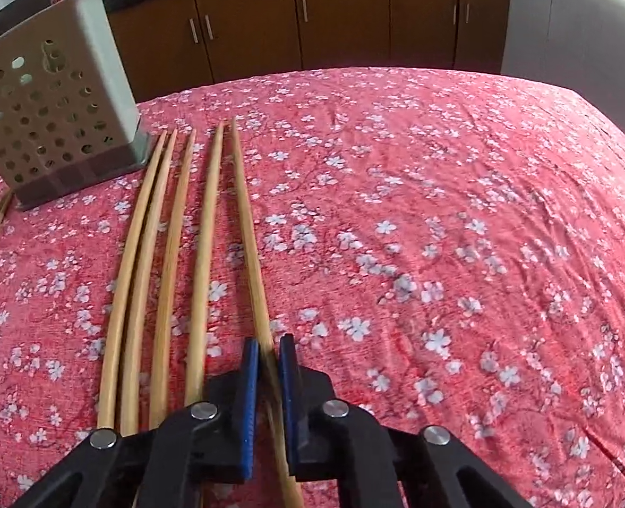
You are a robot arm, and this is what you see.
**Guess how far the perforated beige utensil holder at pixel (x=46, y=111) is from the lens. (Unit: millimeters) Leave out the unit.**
154

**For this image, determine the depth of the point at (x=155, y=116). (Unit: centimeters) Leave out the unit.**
27.9

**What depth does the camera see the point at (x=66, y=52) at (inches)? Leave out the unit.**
5.2

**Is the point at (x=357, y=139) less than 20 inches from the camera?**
yes

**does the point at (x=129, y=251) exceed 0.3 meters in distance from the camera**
no

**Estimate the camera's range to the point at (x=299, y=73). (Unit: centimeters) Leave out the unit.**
32.4

